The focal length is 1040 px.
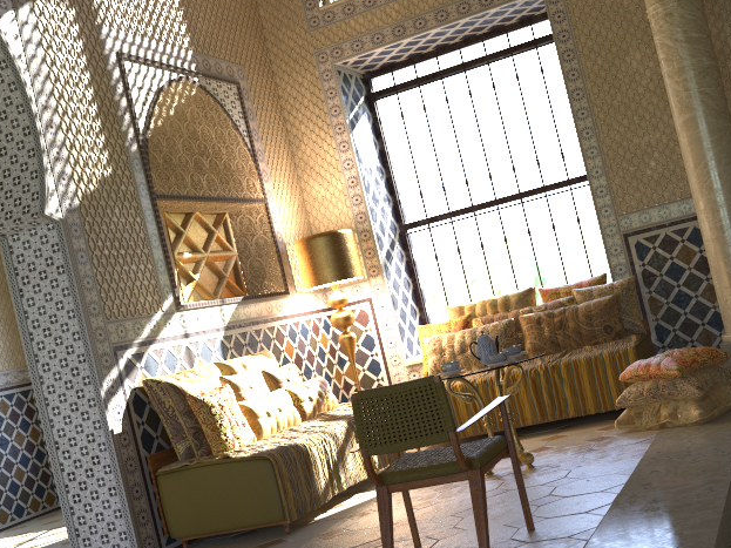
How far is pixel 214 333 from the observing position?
10.9 m

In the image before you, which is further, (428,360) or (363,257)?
(363,257)

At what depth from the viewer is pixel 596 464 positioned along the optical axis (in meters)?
8.72

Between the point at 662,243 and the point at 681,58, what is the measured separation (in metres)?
2.19

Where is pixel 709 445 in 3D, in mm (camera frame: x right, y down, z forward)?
(2807, 1399, 8386)

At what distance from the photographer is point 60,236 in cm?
907

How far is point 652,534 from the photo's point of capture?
6083mm

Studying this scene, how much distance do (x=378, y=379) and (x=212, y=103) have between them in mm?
4076

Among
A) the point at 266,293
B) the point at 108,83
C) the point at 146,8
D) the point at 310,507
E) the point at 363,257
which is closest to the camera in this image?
the point at 310,507

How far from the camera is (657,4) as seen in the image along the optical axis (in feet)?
36.2

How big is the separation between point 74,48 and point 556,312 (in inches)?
231

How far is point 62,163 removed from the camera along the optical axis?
934 cm

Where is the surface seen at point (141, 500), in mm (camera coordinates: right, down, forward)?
(-1981, 2004, 9179)

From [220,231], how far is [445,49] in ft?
13.4

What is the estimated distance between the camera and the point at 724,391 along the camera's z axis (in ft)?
32.3

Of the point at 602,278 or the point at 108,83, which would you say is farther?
the point at 602,278

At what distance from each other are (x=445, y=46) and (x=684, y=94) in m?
3.89

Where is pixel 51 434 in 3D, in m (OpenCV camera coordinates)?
(-2.78, 1.42, 9.22)

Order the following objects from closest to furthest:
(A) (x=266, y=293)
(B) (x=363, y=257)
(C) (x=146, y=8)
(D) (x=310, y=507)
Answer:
(D) (x=310, y=507) → (C) (x=146, y=8) → (A) (x=266, y=293) → (B) (x=363, y=257)

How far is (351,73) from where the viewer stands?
1399 cm

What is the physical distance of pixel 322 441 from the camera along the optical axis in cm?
964

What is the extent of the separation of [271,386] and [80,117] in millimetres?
3298
